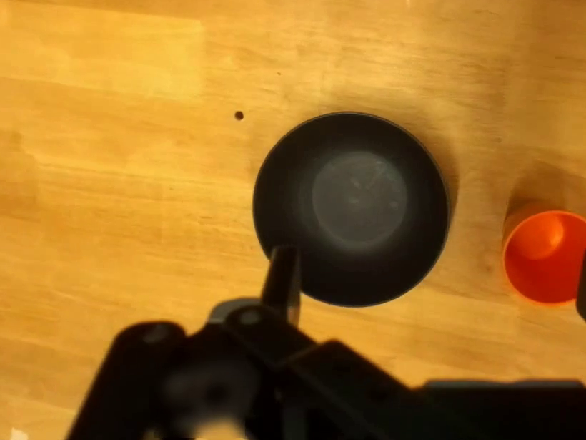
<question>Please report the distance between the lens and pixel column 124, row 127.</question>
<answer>22.2 inches</answer>
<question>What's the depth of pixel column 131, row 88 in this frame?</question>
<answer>21.7 inches</answer>
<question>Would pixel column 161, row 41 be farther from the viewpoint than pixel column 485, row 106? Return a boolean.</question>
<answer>true</answer>
